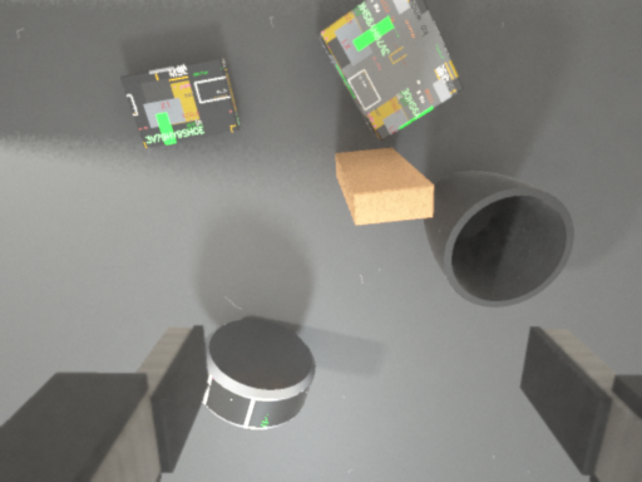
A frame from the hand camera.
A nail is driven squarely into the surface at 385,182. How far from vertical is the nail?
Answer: 90°.
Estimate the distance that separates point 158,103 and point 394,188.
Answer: 0.157 m.
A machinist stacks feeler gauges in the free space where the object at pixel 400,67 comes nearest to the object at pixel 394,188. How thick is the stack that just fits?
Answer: 0.013 m.
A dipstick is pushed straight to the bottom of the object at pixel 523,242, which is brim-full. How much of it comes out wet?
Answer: 0.073 m.
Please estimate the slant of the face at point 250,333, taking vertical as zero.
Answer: 0°.
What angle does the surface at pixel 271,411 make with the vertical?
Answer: 73°.
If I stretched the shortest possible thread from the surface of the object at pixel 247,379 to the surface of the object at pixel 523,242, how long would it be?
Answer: 0.118 m.
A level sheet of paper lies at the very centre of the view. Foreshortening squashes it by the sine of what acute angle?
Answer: 66°.
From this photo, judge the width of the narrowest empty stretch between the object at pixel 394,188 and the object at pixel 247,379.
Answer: 0.131 m.
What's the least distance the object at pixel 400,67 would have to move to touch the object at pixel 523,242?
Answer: 0.050 m.
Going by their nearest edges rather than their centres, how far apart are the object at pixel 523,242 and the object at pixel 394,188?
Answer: 0.022 m.
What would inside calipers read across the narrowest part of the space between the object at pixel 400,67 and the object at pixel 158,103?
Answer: 0.060 m.
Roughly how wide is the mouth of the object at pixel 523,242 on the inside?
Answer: 0.069 m.
